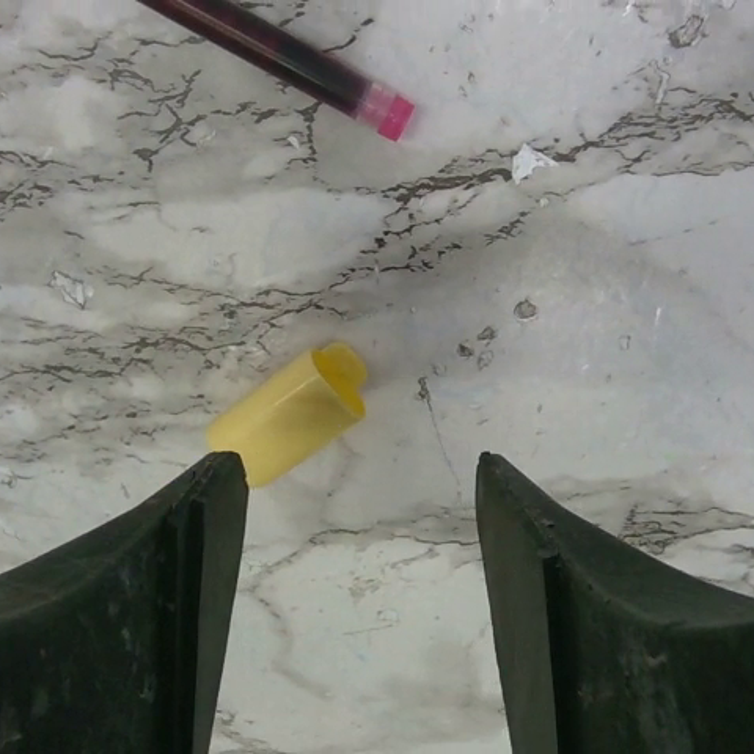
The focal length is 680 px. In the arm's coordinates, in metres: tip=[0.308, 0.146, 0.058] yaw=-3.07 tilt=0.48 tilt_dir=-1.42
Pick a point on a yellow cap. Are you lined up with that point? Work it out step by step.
Yellow cap: at (307, 404)
Spot straight below the gripper: (369, 393)
Offset right in the picture ≈ -0.016 m
Offset up in the picture ≈ 0.001 m
Picture right, in the arm's axes = (cos(yaw), sin(yaw)) = (cos(-3.07), sin(-3.07)) = (-0.997, -0.072)
Picture up, in the arm's axes = (-sin(yaw), cos(yaw)) = (0.072, -0.997)
Move = offset right · picture right + offset up · picture up = -0.016 · (-0.997, -0.072) + 0.001 · (0.072, -0.997) = (0.016, 0.000) m
Target = tip + move = (0.308, 0.146) + (0.016, 0.000) = (0.324, 0.146) m
Length of the move = √(0.016² + 0.000²) = 0.016 m
Lined up (within 0.02 m)? 0.016 < 0.02, so yes
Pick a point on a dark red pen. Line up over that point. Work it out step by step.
Dark red pen: at (283, 47)
Spot straight below the gripper: (369, 393)
Offset right in the picture ≈ -0.017 m
Offset up in the picture ≈ 0.085 m
Picture right, in the arm's axes = (cos(yaw), sin(yaw)) = (cos(-3.07), sin(-3.07)) = (-0.997, -0.072)
Picture up, in the arm's axes = (-sin(yaw), cos(yaw)) = (0.072, -0.997)
Move = offset right · picture right + offset up · picture up = -0.017 · (-0.997, -0.072) + 0.085 · (0.072, -0.997) = (0.023, -0.084) m
Target = tip + move = (0.308, 0.146) + (0.023, -0.084) = (0.331, 0.062) m
Length of the move = √(0.023² + (-0.084)²) = 0.087 m
Lined up already (within 0.02 m)? 0.087 ≥ 0.02, so no
